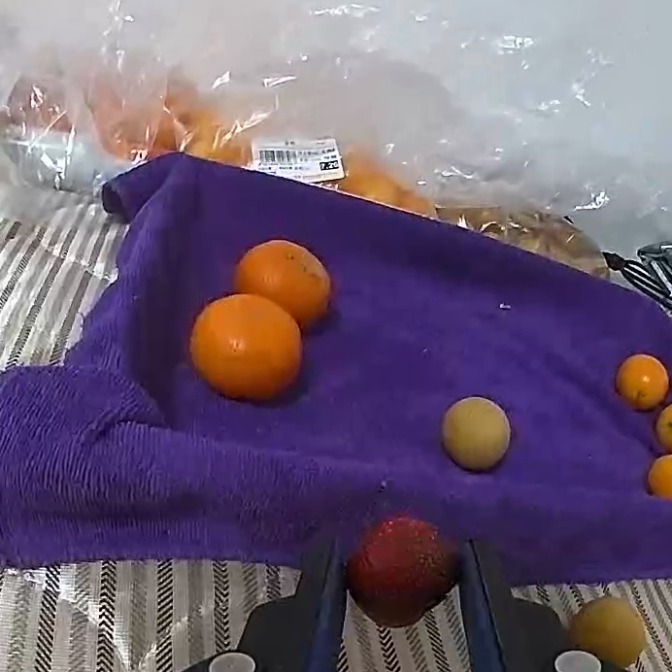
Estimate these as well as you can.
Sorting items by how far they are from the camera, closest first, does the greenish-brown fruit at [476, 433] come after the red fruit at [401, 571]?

yes

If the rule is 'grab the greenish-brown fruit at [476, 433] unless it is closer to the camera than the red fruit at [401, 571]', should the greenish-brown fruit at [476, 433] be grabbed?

yes

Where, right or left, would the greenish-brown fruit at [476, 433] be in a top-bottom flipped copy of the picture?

right

